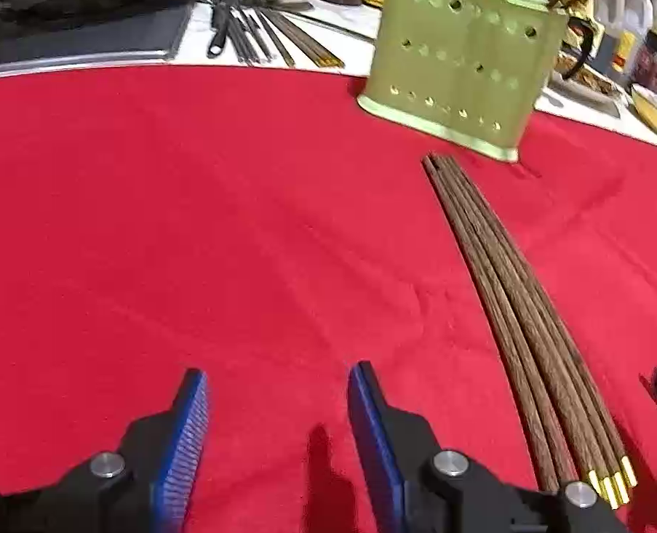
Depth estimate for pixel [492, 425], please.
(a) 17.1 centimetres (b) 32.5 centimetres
(a) 17.1 centimetres
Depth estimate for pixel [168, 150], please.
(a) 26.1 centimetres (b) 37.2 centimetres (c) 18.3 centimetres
(a) 26.1 centimetres
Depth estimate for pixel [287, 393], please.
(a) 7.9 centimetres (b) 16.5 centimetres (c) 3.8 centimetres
(b) 16.5 centimetres
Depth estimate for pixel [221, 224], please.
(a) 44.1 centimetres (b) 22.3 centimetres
(b) 22.3 centimetres
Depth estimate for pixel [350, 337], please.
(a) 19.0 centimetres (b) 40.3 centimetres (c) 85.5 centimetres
(a) 19.0 centimetres
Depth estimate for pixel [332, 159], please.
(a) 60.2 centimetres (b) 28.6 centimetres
(b) 28.6 centimetres
